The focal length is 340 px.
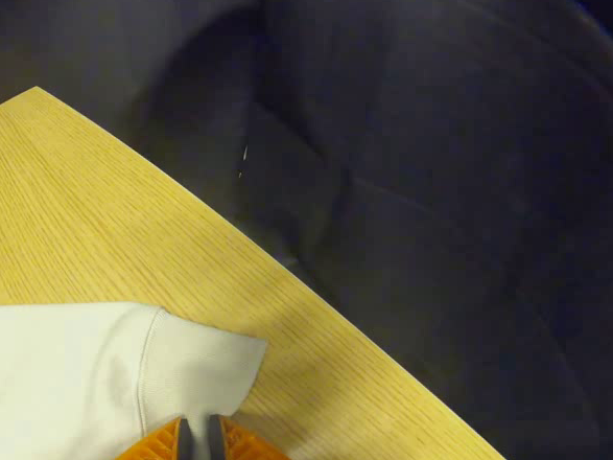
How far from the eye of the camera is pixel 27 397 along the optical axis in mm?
99

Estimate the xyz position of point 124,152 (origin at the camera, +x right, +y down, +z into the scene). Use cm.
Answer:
(-13.4, -7.3, 22.3)

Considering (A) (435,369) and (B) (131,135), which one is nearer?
(B) (131,135)

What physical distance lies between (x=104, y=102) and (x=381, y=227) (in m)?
0.480

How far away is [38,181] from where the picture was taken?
18.8 centimetres

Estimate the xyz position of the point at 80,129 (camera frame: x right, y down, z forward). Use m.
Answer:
(-0.191, -0.112, 0.238)

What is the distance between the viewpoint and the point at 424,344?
22.48 inches

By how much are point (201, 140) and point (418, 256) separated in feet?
1.483

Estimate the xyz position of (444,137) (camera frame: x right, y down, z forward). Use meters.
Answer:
(0.186, -0.135, 0.394)

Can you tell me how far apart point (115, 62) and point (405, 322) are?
0.683 meters

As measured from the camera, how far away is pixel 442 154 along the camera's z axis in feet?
1.336

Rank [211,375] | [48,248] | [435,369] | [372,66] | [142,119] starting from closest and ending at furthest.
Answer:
[211,375] < [48,248] < [372,66] < [142,119] < [435,369]

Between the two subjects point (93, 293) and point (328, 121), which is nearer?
point (93, 293)

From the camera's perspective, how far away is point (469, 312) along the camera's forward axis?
0.477 meters

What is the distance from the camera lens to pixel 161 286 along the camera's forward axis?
157 mm

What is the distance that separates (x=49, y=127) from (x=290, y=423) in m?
0.338

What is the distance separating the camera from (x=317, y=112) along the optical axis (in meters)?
0.491

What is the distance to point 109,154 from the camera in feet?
0.717

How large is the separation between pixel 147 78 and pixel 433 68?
1.347ft

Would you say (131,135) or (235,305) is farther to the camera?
(131,135)

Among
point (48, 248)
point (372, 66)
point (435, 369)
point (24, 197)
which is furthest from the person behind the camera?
point (435, 369)

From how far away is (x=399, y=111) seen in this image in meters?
0.415

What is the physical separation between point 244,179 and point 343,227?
0.266m
